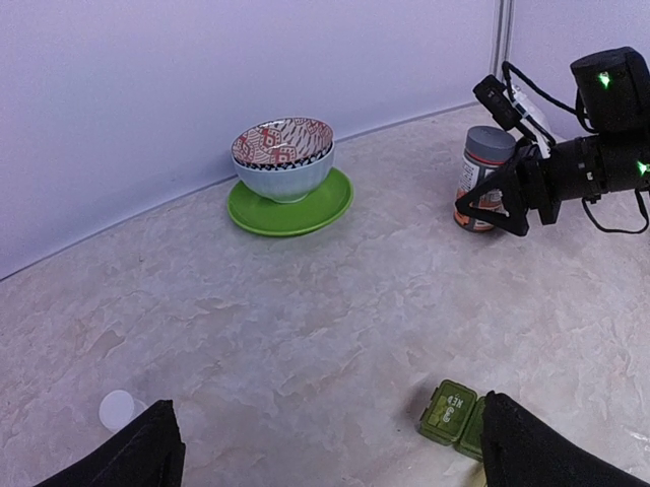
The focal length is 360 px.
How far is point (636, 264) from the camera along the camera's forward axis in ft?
1.051

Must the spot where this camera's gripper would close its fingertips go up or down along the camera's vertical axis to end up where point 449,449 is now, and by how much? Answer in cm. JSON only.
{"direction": "down", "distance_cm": 9.4}

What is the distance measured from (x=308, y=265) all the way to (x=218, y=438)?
18.8cm

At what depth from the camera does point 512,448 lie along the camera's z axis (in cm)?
7.4

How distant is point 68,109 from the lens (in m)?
0.333

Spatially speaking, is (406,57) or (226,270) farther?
(406,57)

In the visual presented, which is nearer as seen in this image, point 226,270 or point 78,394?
point 78,394

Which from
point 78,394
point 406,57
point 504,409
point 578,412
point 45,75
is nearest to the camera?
point 504,409

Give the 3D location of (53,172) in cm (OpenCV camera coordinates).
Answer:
(-35.0, -9.1, 36.1)

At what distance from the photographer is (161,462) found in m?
0.081

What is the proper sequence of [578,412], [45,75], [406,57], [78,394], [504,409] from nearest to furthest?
[504,409] → [578,412] → [78,394] → [45,75] → [406,57]

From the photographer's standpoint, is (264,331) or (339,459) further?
(264,331)

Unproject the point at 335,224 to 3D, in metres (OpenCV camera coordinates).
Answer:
(0.010, -0.022, 0.401)

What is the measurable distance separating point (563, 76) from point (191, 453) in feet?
2.752

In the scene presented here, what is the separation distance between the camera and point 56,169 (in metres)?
0.362

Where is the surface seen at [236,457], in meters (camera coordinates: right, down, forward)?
(-0.064, 0.152, 0.219)

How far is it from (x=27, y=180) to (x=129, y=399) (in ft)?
1.138

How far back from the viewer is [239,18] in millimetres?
388

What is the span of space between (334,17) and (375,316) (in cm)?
42.0

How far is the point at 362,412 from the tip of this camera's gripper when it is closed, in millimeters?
167

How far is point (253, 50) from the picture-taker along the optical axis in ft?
1.393

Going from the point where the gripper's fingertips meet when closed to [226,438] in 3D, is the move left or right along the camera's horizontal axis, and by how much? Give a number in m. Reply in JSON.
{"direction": "left", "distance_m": 0.074}

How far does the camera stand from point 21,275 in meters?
0.367

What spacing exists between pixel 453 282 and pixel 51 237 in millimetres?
518

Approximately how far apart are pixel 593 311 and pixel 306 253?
12.00 inches

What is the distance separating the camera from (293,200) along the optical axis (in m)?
0.423

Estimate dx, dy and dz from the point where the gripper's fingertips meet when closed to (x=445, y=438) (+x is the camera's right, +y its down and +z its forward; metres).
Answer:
(0.077, 0.077, 0.109)
